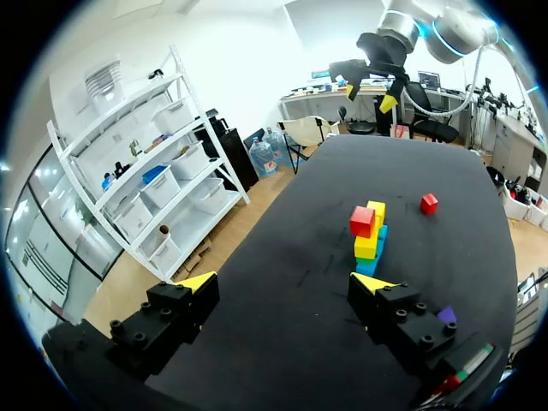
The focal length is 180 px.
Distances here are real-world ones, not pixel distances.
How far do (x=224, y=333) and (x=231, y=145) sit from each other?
1.733 meters

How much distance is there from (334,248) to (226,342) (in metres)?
0.273

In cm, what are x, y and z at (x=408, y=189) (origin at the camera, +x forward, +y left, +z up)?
(37.8, -32.0, 5.0)

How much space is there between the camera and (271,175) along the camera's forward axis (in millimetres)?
2097

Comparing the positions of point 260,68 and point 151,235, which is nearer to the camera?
point 151,235

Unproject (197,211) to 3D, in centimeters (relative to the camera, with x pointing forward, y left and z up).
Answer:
(168.8, 86.1, -1.7)

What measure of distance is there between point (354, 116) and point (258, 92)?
159.7 centimetres

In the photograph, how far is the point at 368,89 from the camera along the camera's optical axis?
5.401 ft

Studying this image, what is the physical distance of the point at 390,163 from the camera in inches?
18.65

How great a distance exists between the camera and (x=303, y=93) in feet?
7.193

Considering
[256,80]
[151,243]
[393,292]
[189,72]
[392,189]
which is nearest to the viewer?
[393,292]

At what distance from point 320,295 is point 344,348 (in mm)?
104

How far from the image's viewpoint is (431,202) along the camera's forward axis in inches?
11.35

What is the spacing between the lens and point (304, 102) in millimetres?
2818

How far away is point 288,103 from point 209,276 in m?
3.020

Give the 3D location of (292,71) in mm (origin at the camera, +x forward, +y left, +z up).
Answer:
(2449, -173, 2382)

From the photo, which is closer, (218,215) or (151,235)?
(151,235)

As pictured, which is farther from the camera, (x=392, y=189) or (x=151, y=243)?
(x=151, y=243)

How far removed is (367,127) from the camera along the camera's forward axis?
61.79 inches

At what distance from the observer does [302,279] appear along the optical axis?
310 millimetres

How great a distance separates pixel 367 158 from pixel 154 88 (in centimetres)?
146.3

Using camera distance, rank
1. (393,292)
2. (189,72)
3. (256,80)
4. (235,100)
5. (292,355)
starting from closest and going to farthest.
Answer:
(393,292), (292,355), (189,72), (235,100), (256,80)

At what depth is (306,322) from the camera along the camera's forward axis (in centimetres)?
24.8
